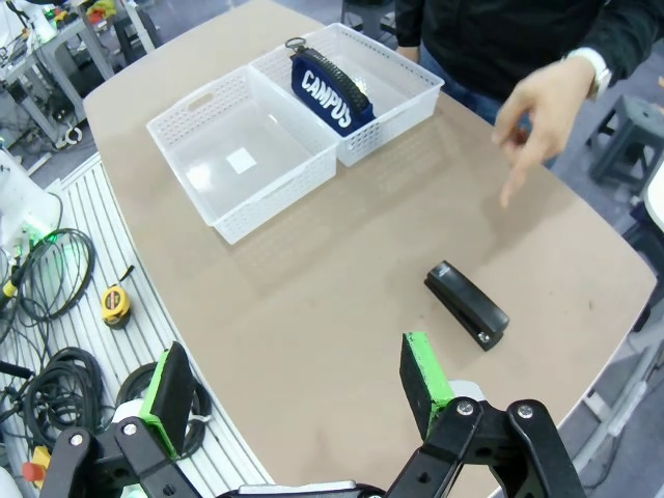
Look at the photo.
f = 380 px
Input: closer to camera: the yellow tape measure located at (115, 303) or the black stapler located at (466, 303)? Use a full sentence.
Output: Of the yellow tape measure located at (115, 303) and the black stapler located at (466, 303), the one in front from the camera's view is the black stapler.
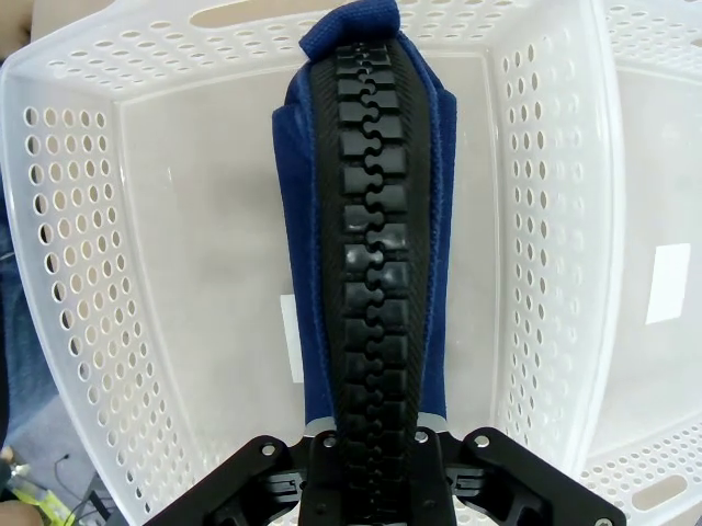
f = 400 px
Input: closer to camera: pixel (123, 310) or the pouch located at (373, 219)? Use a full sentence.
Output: Of pixel (123, 310) and the pouch located at (373, 219), the one in front from the camera's view is the pouch located at (373, 219).
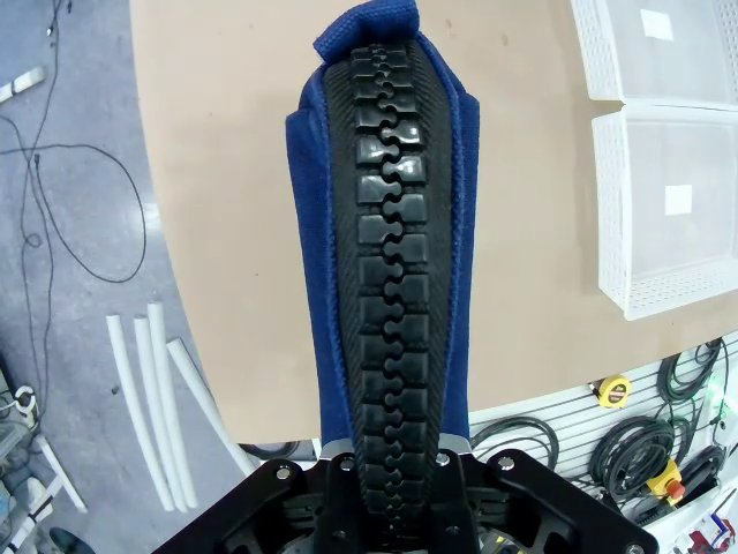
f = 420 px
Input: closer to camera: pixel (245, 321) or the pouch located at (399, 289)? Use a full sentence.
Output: Of pixel (245, 321) and the pouch located at (399, 289), the one in front from the camera's view is the pouch located at (399, 289).
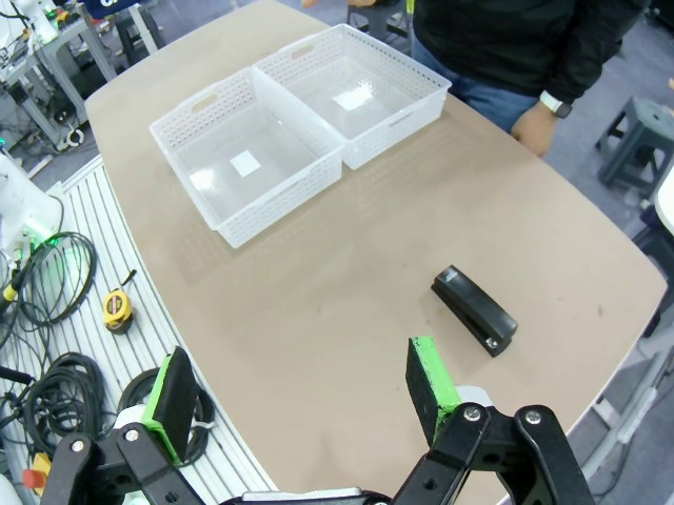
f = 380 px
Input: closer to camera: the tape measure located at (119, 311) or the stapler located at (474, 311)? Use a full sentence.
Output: Of the tape measure located at (119, 311) and the stapler located at (474, 311), the one in front from the camera's view is the stapler.
